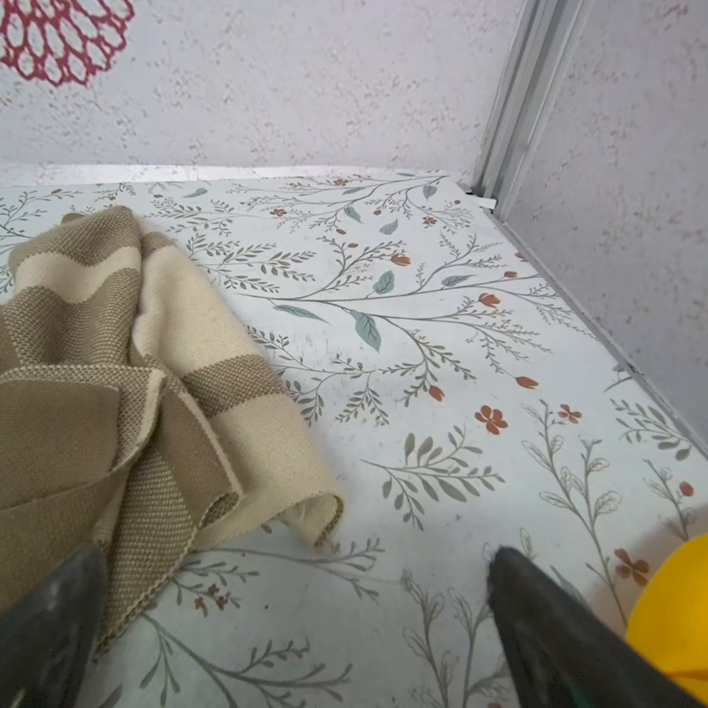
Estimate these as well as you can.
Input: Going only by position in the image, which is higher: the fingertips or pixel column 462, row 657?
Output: The fingertips
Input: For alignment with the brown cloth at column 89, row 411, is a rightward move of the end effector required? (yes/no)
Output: No
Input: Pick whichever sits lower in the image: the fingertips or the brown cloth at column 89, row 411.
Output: The fingertips
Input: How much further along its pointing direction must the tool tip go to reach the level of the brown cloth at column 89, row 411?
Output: About 3.3 inches
